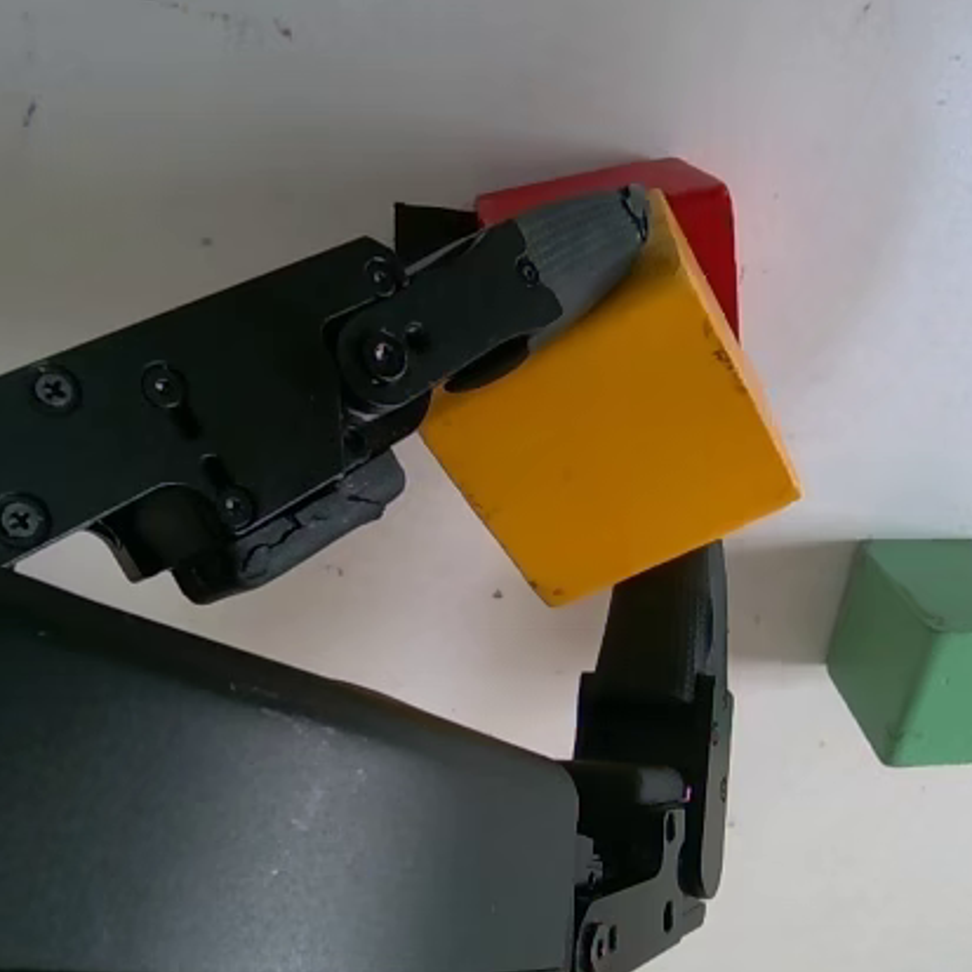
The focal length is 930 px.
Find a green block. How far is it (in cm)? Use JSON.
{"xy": [954, 650], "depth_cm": 22.8}
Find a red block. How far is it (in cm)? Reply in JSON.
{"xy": [697, 196], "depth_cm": 18.4}
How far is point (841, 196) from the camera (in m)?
0.220
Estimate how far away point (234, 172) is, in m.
0.206
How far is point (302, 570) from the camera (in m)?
0.252
